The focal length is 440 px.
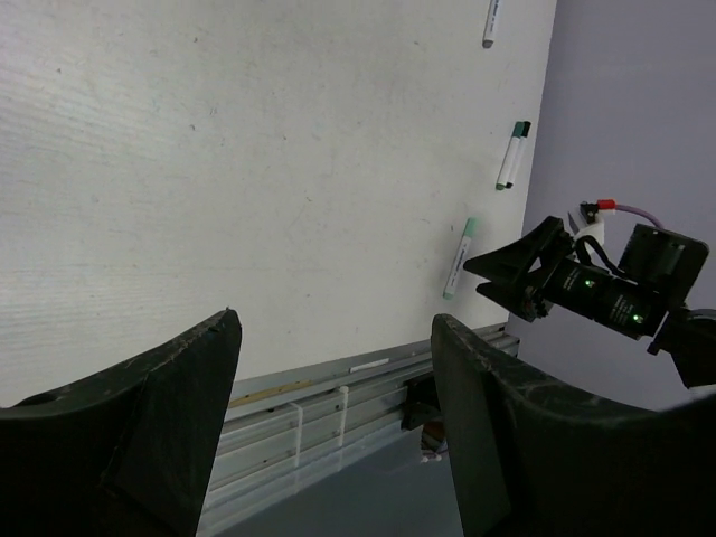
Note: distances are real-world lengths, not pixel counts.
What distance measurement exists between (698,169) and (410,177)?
0.517m

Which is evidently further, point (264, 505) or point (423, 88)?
point (423, 88)

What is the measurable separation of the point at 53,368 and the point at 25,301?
1.71 inches

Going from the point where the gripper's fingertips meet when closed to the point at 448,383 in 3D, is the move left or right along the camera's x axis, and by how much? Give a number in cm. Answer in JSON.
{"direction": "right", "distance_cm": 3.3}

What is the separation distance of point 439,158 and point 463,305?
237 mm

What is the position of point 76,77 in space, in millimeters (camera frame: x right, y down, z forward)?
(-149, -106, 236)

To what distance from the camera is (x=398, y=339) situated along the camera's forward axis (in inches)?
21.20

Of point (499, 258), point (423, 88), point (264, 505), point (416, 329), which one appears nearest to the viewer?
point (264, 505)

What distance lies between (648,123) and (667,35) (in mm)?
140

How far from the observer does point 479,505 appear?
9.4cm

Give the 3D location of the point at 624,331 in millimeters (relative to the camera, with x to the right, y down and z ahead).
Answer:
(285, 61, 451)

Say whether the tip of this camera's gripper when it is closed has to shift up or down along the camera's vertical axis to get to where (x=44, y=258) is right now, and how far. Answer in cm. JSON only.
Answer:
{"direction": "up", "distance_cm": 2.4}

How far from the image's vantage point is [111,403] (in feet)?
0.241

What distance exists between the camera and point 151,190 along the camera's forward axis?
0.913ft

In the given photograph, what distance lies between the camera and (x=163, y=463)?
0.092m

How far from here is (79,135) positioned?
0.795ft

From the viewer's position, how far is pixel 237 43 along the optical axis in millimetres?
307

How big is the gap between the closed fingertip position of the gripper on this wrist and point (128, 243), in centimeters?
18.5

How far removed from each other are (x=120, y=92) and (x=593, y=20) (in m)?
0.837

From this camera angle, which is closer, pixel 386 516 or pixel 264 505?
pixel 264 505

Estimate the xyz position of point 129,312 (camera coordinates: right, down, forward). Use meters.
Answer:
(-0.142, 0.026, 0.281)

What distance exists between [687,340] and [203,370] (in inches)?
18.91

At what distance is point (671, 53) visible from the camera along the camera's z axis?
701 millimetres

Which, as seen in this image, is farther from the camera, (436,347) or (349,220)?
(349,220)

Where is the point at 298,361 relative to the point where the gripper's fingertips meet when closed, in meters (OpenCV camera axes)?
(-0.043, 0.066, 0.260)

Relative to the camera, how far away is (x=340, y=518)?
1.672 ft

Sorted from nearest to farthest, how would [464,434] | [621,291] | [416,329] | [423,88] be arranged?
1. [464,434]
2. [621,291]
3. [423,88]
4. [416,329]
